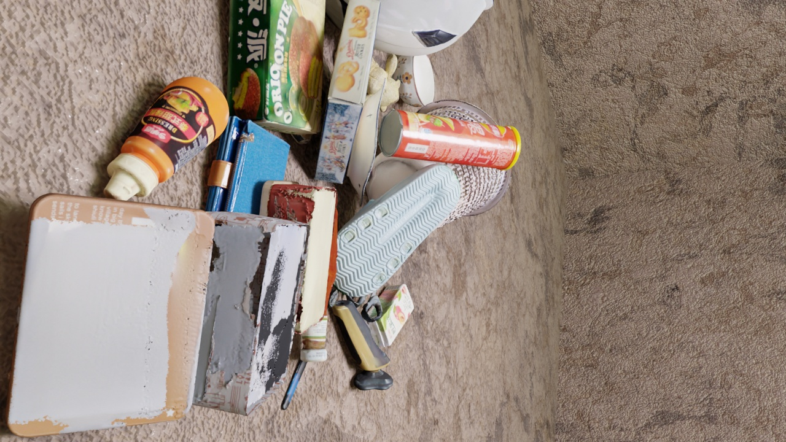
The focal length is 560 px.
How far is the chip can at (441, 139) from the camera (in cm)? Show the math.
Edge pixels: (379, 131), (520, 148)
Real size parallel to the image plane ~ 21.5 cm
Size in pixels = sqrt((520 - 379)**2 + (148 - 131)**2) = 142 px
Depth = focal length * real size / size in pixels = 560 * 21.5 / 142 = 84.8 cm
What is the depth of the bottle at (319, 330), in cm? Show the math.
Edge pixels: (336, 209), (318, 362)
Real size parallel to the image plane ~ 20.3 cm
Size in pixels = sqrt((336 - 318)**2 + (362 - 209)**2) = 154 px
Depth = focal length * real size / size in pixels = 560 * 20.3 / 154 = 73.8 cm
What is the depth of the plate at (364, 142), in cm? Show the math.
Edge pixels: (384, 82), (356, 192)
Real size parallel to the image plane ~ 17.3 cm
Size in pixels = sqrt((384 - 356)**2 + (192 - 82)**2) = 114 px
Depth = focal length * real size / size in pixels = 560 * 17.3 / 114 = 85.0 cm
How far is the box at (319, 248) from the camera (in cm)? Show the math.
Edge pixels: (298, 184), (298, 331)
Real size parallel to the image plane ~ 17.2 cm
Size in pixels = 331 - 184 = 147 px
Depth = focal length * real size / size in pixels = 560 * 17.2 / 147 = 65.5 cm
